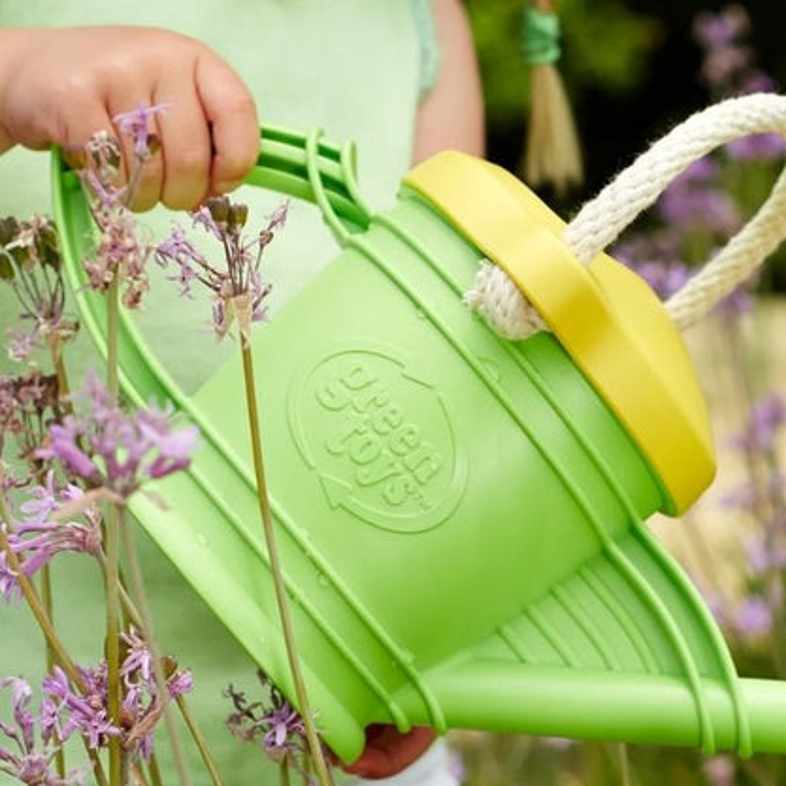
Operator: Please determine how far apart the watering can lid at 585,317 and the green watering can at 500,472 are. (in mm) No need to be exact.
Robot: 49mm.
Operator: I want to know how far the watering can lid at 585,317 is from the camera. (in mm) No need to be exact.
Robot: 730mm.
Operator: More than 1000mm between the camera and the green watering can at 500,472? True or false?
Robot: False.
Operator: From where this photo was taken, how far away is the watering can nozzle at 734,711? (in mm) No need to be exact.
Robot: 744mm.
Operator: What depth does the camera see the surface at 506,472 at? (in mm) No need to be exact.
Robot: 747mm.
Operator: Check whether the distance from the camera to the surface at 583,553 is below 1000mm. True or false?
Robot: True.
